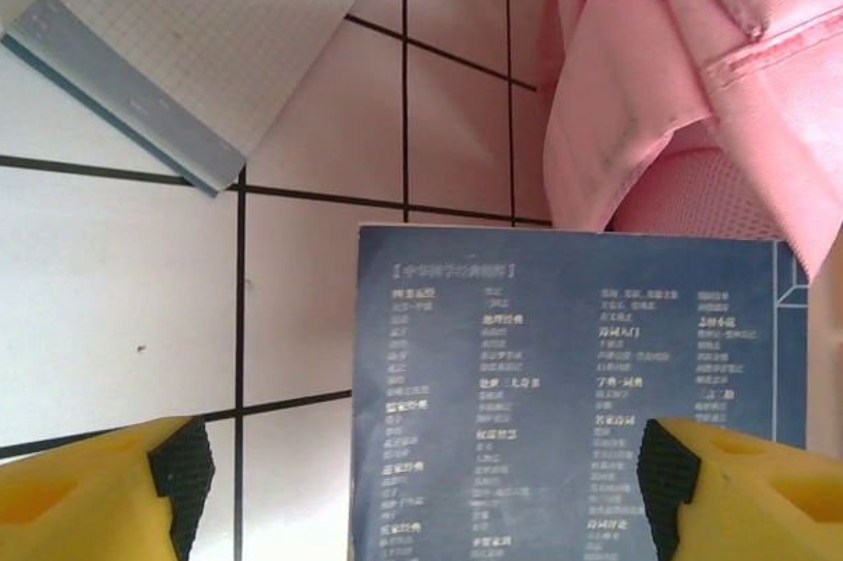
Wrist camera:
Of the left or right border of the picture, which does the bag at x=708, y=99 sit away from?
Left.
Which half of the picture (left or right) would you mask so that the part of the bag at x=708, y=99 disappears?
Right.
